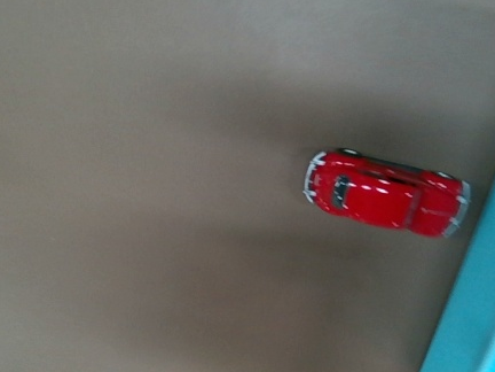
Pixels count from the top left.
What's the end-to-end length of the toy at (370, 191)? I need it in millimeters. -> Approximately 112 millimetres.
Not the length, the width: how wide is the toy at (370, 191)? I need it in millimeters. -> Approximately 45 millimetres.
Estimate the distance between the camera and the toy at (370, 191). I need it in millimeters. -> Approximately 297 millimetres.
